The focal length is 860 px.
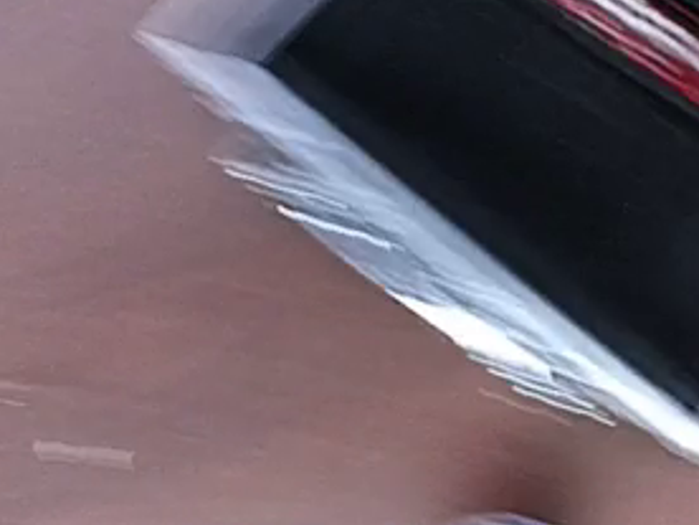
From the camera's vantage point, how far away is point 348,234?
0.890 ft

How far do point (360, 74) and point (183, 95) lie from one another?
6.8 cm

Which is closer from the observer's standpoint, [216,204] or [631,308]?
[631,308]

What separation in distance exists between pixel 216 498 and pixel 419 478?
66 millimetres

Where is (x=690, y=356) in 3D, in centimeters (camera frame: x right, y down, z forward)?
(9.7, 2.7, 23.2)

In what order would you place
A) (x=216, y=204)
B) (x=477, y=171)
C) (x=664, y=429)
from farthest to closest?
1. (x=216, y=204)
2. (x=477, y=171)
3. (x=664, y=429)

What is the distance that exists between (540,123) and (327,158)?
0.070 metres

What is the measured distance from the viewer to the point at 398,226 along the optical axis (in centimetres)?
23.9

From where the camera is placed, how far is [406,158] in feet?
0.847

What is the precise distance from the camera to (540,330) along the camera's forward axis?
22.6 centimetres

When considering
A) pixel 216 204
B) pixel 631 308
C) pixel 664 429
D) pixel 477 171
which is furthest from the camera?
pixel 216 204

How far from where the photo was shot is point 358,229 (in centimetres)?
26.6

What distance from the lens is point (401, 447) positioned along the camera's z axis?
26.5 centimetres

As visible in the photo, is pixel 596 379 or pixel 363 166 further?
pixel 363 166

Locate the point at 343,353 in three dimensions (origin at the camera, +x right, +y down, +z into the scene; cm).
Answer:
(-0.2, 2.9, 27.3)

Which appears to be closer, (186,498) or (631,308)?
(631,308)

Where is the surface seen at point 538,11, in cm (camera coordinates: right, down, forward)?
(6.0, -8.2, 26.7)

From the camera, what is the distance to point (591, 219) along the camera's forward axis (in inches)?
10.02

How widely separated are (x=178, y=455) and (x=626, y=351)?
14.6 centimetres

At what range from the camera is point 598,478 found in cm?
25.5

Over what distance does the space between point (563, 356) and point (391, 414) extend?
0.218ft

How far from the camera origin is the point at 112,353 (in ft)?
0.932

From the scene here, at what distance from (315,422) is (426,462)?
0.123 feet
